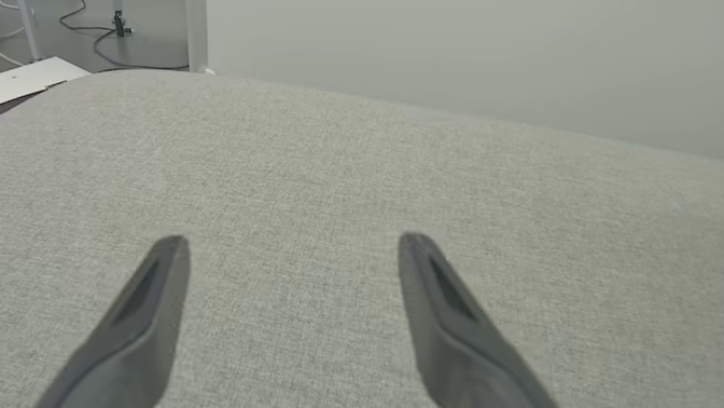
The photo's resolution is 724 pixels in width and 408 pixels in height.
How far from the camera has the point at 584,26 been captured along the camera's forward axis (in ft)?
1.824

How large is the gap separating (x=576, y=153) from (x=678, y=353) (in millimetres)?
168

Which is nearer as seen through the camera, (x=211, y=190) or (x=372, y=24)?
(x=211, y=190)

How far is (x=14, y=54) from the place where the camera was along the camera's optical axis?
1.121 meters

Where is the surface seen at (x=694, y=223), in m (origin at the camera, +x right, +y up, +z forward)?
(0.177, -0.011, 0.312)

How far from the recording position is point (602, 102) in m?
0.594

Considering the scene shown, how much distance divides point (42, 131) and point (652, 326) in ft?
1.142

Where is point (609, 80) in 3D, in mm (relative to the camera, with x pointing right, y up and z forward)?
(247, 125, 580)

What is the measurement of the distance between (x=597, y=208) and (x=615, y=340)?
0.097 metres

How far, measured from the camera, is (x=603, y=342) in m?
0.229

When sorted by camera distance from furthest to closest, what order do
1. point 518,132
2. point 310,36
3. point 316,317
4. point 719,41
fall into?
point 310,36, point 719,41, point 518,132, point 316,317

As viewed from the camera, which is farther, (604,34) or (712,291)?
(604,34)

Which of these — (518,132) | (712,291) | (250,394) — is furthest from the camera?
(518,132)

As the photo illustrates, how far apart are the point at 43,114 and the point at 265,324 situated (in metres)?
0.243

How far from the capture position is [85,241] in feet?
0.760

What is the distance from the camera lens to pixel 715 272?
0.913ft

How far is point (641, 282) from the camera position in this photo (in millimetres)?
263

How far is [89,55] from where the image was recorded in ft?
3.912

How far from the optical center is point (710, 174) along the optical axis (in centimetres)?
37.5

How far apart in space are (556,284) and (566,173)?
0.109 meters

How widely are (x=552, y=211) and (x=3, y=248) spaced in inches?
10.93

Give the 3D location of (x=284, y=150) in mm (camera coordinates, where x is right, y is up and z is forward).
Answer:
(-46, 33, 315)

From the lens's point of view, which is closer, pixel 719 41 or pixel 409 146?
pixel 409 146
